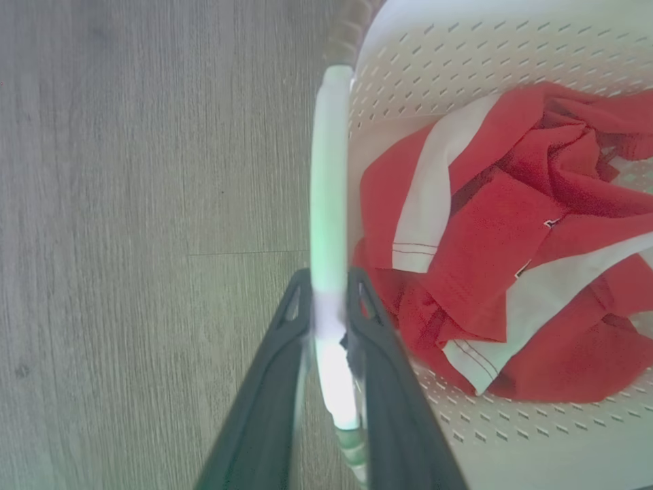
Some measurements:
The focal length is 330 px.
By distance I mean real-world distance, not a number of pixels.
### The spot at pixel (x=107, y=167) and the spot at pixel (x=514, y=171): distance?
approx 27.9 centimetres

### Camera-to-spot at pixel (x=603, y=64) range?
It's 19.0 centimetres away.

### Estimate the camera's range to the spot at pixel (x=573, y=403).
About 19.3 centimetres from the camera.

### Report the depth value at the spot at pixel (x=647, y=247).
The camera is 17.4 centimetres from the spot at pixel (x=647, y=247).

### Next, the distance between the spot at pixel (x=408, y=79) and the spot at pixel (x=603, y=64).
The distance is about 13.1 centimetres.

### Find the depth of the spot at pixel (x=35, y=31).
The depth is 24.0 centimetres.

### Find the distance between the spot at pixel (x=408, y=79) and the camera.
That's 17.5 centimetres.

